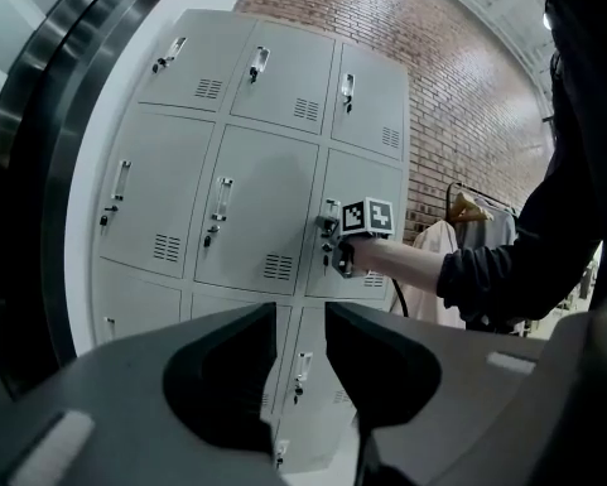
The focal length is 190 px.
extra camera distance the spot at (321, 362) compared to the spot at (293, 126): 9.5 centimeters
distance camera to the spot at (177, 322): 44.9 centimeters
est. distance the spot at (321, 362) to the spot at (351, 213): 46.9 centimeters
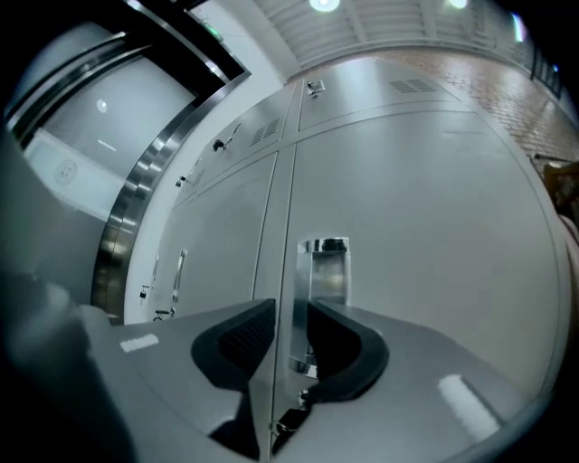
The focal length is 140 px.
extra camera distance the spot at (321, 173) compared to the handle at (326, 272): 3.3 centimeters
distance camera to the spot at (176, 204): 44.6 centimeters
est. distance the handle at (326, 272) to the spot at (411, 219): 8.1 centimeters
